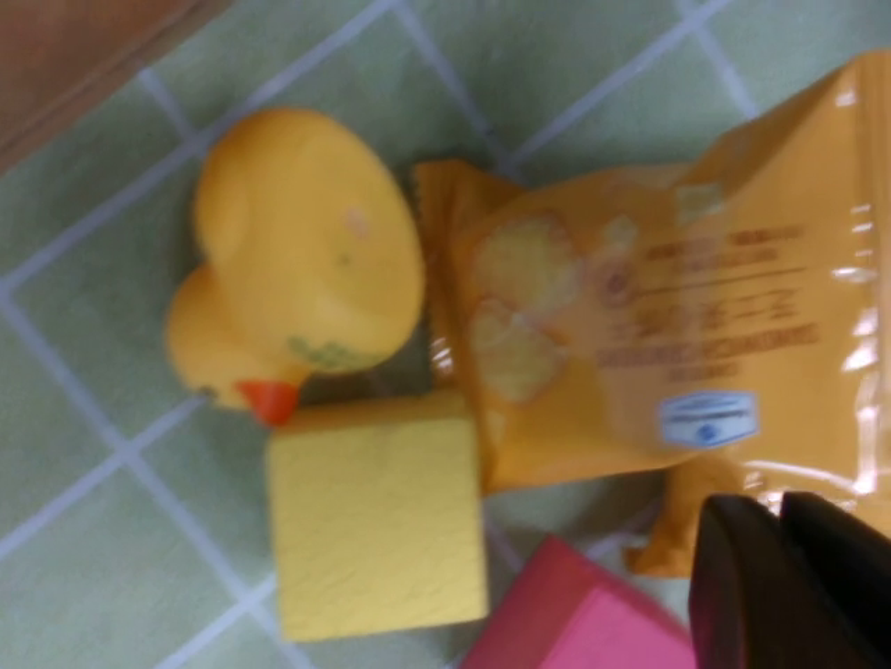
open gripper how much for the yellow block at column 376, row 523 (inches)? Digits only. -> 1.5
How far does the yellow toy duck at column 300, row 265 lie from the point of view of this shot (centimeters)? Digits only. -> 14.2
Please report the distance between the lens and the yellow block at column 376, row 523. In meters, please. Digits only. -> 0.151
